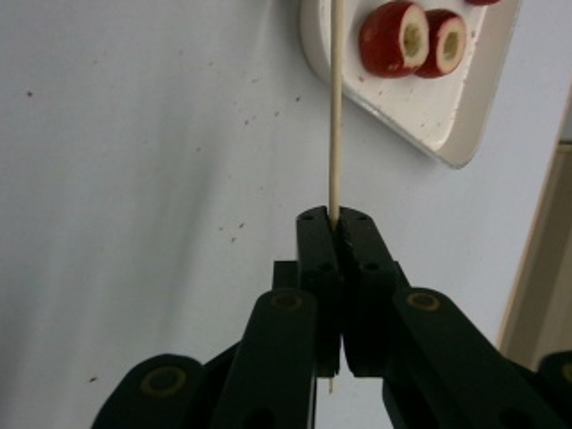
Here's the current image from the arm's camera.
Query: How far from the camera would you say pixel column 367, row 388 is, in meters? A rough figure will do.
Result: 0.24 m
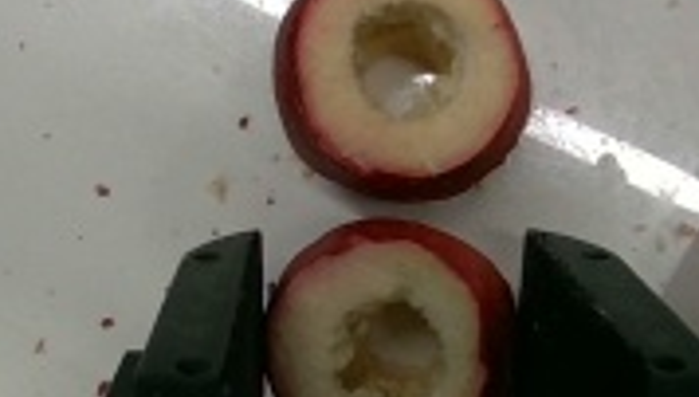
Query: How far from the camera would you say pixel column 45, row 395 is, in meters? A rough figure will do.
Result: 0.12 m
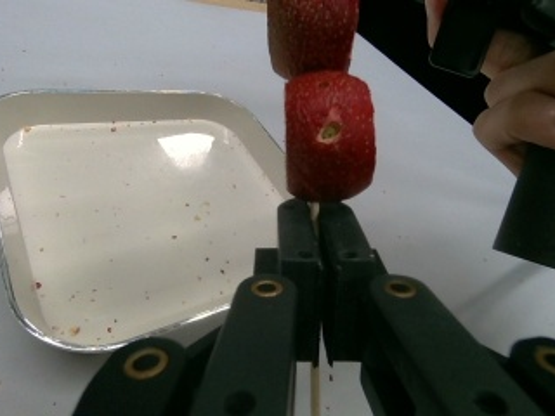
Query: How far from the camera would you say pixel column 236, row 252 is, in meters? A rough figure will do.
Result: 0.19 m
